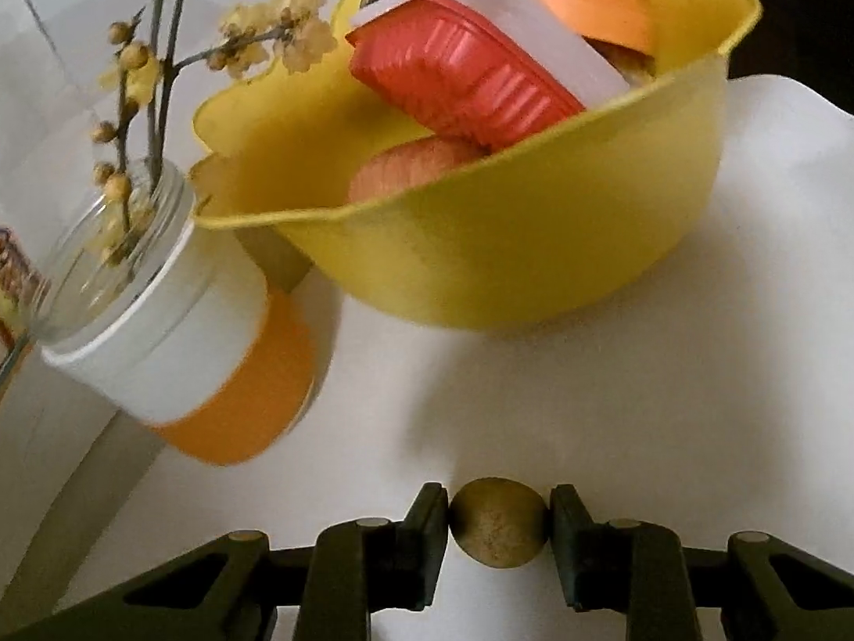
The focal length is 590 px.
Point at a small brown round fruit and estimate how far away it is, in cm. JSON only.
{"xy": [498, 523], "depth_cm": 13.4}
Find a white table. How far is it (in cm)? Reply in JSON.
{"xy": [845, 306], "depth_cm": 17.8}
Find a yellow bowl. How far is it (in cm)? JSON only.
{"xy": [571, 228], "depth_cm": 15.2}
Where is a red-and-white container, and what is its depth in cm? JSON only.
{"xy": [485, 63], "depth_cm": 13.1}
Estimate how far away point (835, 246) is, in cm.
19.3
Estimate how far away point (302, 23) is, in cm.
15.0
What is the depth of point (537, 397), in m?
0.200
